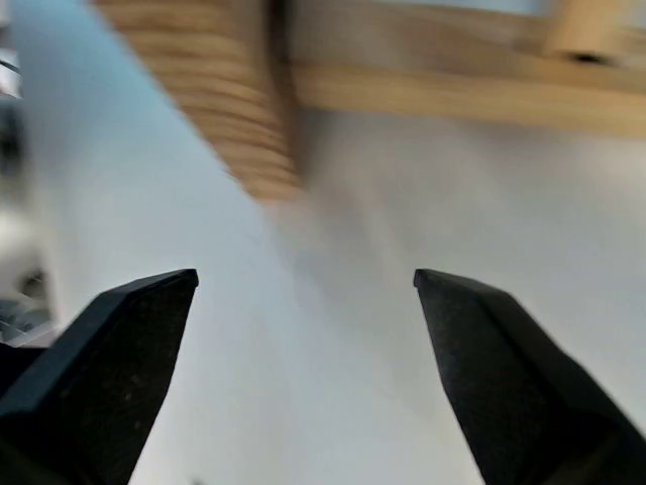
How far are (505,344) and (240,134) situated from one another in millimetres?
95

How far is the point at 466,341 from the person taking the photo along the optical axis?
72 millimetres

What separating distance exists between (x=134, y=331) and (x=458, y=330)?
0.07 m

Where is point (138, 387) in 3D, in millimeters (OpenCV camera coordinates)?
(-40, 29, 69)

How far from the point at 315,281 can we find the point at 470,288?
73mm

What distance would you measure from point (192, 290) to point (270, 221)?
2.24 inches

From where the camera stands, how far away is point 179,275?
0.09 metres

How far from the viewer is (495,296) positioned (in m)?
0.07

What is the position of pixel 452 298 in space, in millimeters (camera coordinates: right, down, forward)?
(35, 10, 78)

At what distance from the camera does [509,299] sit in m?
0.07

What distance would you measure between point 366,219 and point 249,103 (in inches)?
2.84

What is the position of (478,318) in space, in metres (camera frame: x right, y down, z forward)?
(0.035, 0.013, 0.067)

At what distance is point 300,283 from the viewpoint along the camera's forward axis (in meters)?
0.13

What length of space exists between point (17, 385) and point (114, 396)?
0.02 m

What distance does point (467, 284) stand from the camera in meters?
0.07

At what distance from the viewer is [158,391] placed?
0.08 meters

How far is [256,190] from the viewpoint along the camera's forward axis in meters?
0.14

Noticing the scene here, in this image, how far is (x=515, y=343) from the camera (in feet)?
0.19
